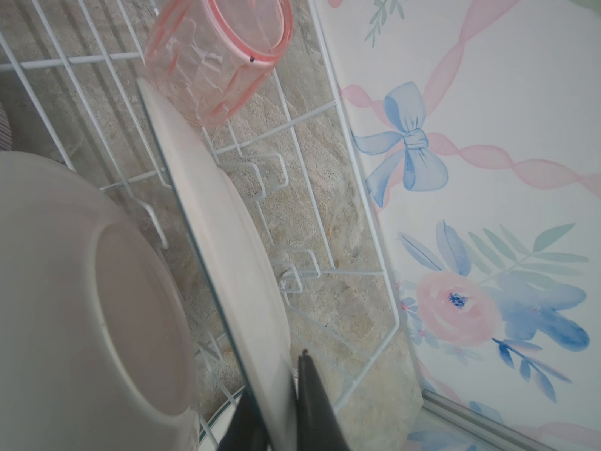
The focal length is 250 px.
(1) is the spot at pixel <88, 42> behind the spot at pixel <563, 259> depth-wise
Solution: No.
(2) i need the depth for the spot at pixel <480, 299>
Round it. Tell me briefly.
Solution: Estimated at 41cm.
(3) Can you estimate how far the spot at pixel <480, 299> is from the spot at pixel <563, 259>? Round it. Tell me briefly.
Solution: Close to 12cm.
(4) Depth-wise, which is further back, the spot at pixel <239, 19> or the spot at pixel <386, 233>? Tell me briefly.
Solution: Probably the spot at pixel <386, 233>.
